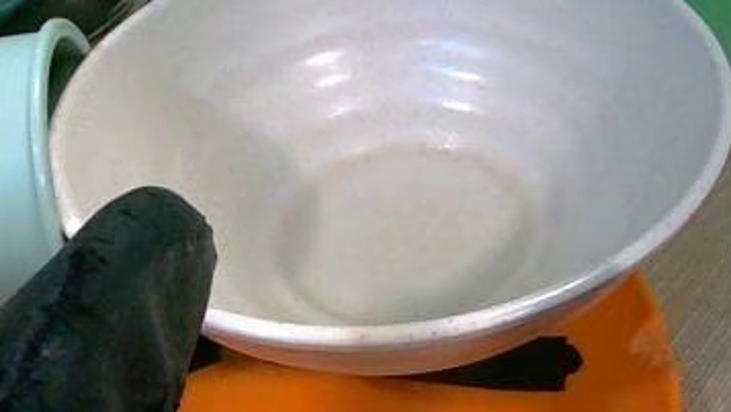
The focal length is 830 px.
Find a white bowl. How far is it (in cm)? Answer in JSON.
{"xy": [388, 154], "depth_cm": 23.5}
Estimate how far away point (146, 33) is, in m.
0.218
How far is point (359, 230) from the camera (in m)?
0.222
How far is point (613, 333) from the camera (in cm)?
19.9
